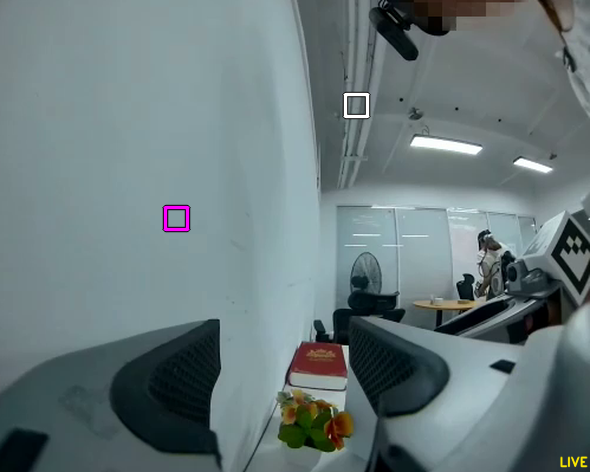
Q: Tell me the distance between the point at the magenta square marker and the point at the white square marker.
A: Approximately 197 cm.
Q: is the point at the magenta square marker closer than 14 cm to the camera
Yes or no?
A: Yes.
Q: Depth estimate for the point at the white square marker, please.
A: Looks like 146 cm.
